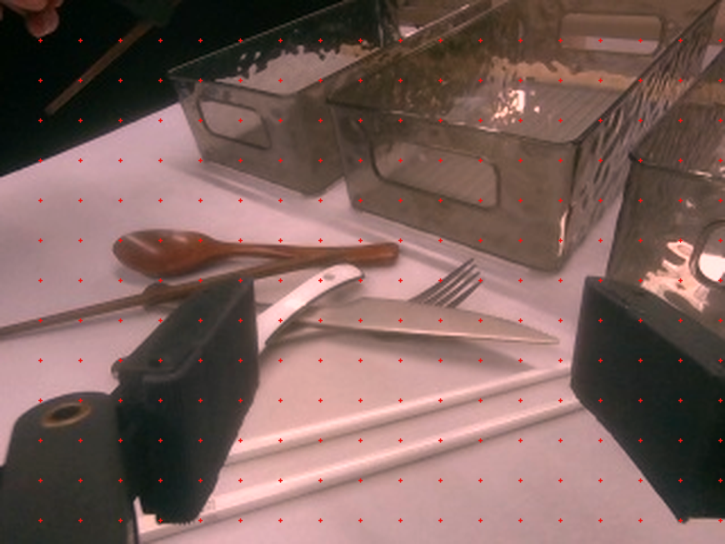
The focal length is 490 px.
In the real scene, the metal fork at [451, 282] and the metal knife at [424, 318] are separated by 0.042 m, point to point.
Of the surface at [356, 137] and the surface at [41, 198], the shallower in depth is the surface at [356, 137].
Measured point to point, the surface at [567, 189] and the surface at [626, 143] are 0.078 m apart.
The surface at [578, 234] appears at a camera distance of 0.264 m.
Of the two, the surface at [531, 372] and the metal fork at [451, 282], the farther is the metal fork at [451, 282].
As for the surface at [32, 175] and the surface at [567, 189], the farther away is the surface at [32, 175].
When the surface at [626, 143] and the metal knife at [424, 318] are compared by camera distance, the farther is the surface at [626, 143].
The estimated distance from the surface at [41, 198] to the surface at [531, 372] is 0.425 m.
